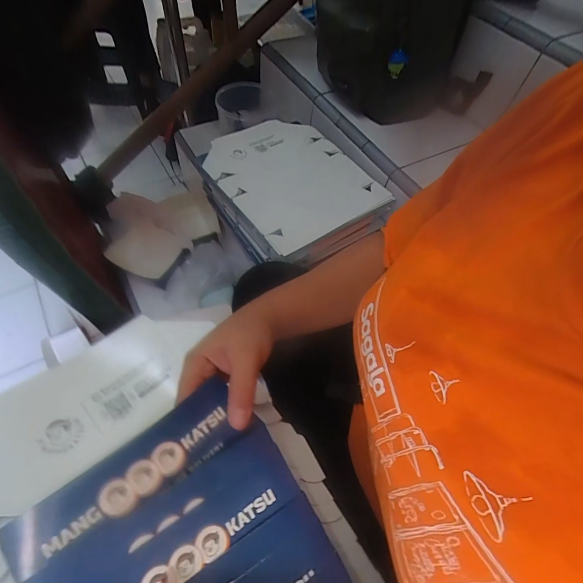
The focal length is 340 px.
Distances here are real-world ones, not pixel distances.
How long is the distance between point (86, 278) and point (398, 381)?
80.0cm

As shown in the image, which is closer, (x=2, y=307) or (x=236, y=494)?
(x=236, y=494)

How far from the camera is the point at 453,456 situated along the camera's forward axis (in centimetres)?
20.4

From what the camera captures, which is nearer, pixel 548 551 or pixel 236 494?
pixel 548 551

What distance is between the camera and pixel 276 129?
2.595 feet

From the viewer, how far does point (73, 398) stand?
360 millimetres

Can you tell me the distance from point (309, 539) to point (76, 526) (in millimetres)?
154

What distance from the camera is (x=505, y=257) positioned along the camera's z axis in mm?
212

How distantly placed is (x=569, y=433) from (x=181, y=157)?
108.8 centimetres

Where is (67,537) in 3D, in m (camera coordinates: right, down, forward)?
(-0.138, 0.152, 0.212)

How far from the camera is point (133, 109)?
58.64 inches

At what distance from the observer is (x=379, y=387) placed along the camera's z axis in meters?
0.263

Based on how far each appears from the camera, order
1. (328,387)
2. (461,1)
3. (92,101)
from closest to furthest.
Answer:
(328,387) < (461,1) < (92,101)

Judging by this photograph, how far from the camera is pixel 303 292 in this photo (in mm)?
365

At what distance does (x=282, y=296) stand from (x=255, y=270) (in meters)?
0.264

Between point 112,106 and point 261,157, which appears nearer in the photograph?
point 261,157

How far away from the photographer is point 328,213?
0.684m

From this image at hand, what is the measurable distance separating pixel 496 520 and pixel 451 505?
24 millimetres

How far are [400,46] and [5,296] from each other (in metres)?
1.305

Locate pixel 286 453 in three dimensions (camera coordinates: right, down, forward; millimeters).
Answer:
(-6, 182, 386)

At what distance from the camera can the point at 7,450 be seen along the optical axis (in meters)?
0.317

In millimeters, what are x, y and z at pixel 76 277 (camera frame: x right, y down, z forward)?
(-496, -33, 797)

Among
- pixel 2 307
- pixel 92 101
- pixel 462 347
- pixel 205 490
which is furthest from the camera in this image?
pixel 92 101
